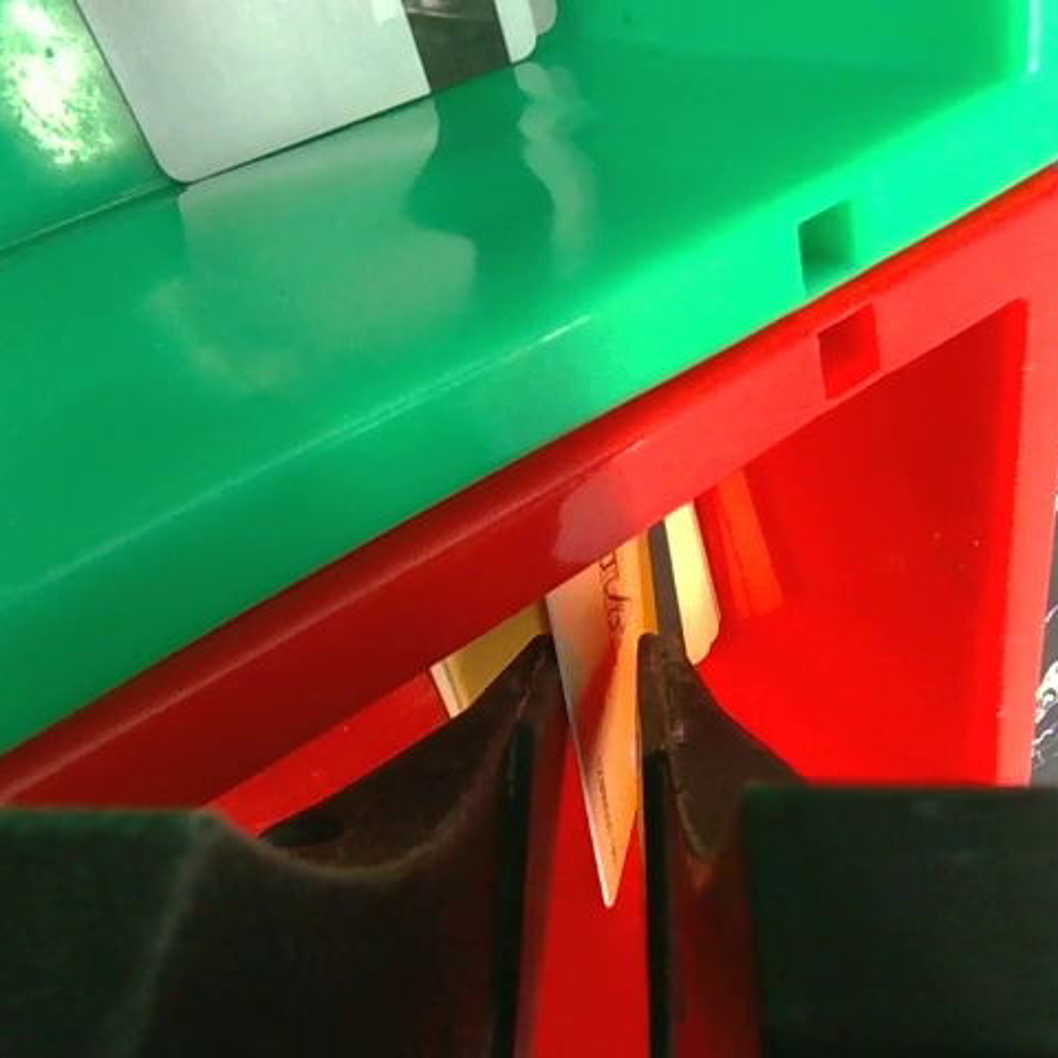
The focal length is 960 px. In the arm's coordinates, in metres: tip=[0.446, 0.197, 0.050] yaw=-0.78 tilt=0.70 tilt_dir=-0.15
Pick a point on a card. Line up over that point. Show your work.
Card: at (250, 76)
Going straight down, the gripper lands at: (594, 651)
Error right in the image ~ -0.031 m
Error up in the image ~ 0.081 m
Image right, in the arm's axes = (cos(yaw), sin(yaw)) = (cos(-0.78), sin(-0.78)) = (0.711, -0.703)
Image up, in the arm's axes = (-sin(yaw), cos(yaw)) = (0.703, 0.711)
Move = error right * image right + error up * image up = -0.031 * (0.711, -0.703) + 0.081 * (0.703, 0.711) = (0.035, 0.079) m
Target = tip + move = (0.446, 0.197) + (0.035, 0.079) = (0.481, 0.276) m
Length of the move = sqrt(0.035**2 + 0.079**2) = 0.086 m
Lined up before moving (within 0.02 m)? 0.086 >= 0.02, so no
